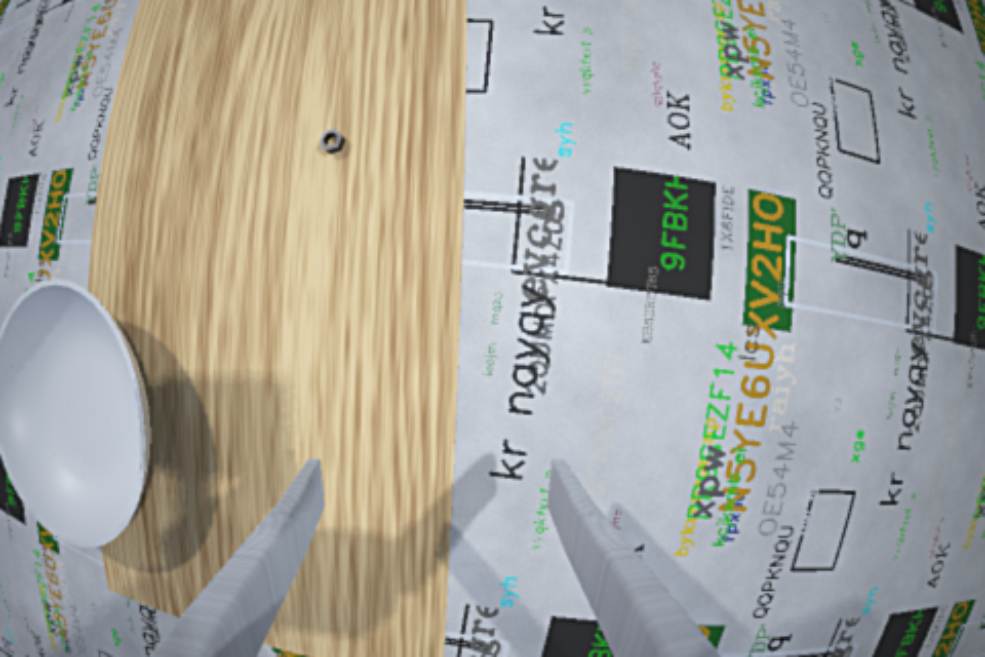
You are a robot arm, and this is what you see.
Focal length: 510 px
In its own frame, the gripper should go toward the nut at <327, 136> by 47 mm left and 120 mm up.
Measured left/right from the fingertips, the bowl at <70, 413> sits 207 mm left.
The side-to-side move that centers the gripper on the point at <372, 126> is 28 mm left.
